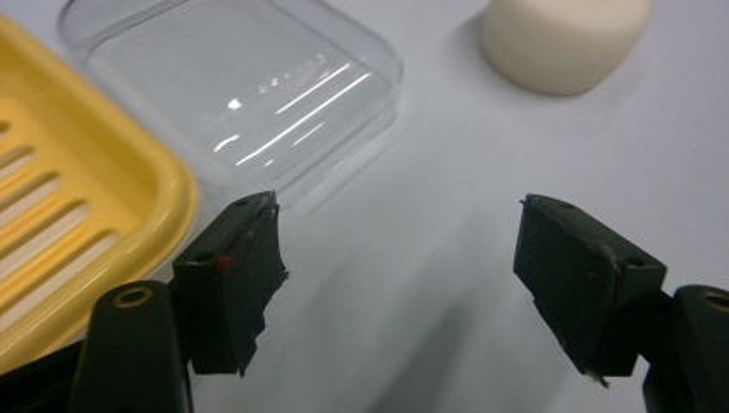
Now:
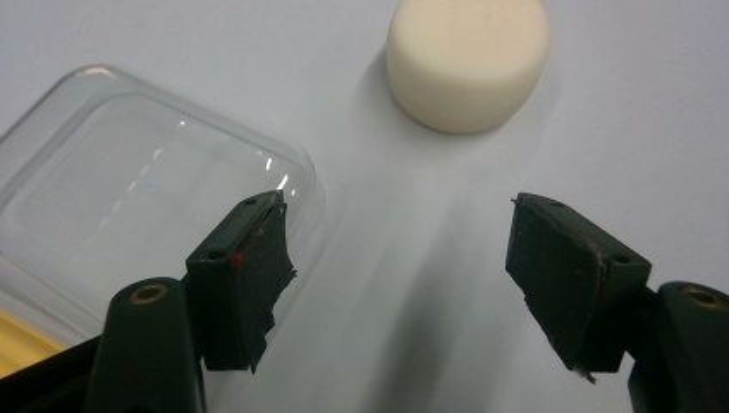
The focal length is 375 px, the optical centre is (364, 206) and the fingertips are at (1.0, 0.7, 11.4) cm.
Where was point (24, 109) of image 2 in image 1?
out of view
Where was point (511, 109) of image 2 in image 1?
[599, 72]
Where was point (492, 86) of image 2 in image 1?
[591, 35]
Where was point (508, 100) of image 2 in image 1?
[599, 58]
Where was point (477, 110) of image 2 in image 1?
[569, 60]
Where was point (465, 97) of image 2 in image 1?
[563, 40]
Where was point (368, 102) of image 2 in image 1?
[458, 49]
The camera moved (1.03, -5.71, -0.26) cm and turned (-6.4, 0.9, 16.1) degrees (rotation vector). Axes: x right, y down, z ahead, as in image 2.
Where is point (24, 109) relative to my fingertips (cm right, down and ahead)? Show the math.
Same point in image 1: out of view, so can't triangulate
Depth ≈ 18.9 cm
Right of the camera ≈ -17.3 cm
Down from the camera ≈ -5.0 cm
From the fingertips = (right, down, depth) − fingertips = (-17.3, -5.0, 18.9) − (1.0, 0.7, 11.4) = (-18.3, -5.7, 7.5) cm
Between the fingers? no
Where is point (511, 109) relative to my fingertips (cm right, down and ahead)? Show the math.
Same point in image 1: (599, 72)
Lens distortion: small
Without the rotation = (599, 72) rotated by (6.4, -0.9, -16.1) degrees = (550, -39)
Parallax in y = -39 − 109 = -148 px
Pixels from centre = -39 − 206 = -245 px
Depth = (focal length × move down − pixels from centre × move ahead) / parallax = (375 × (-5.71) − (-245) × (-0.26)) / (-148) = (-2141.25 − 63.7) / (-148) = -2204.95 / (-148) = 14.9 cm
Right of the camera = (x − centre x) × depth / focal length = (511 − 364) × 14.9 / 375 = 5.8 cm
Down from the camera = (y − centre y) × depth / focal length = (109 − 206) × 14.9 / 375 = -3.9 cm
From the fingertips = (right, down, depth) − fingertips = (5.8, -3.9, 14.9) − (1.0, 0.7, 11.4) = (4.8, -4.6, 3.5) cm
Between the fingers? no
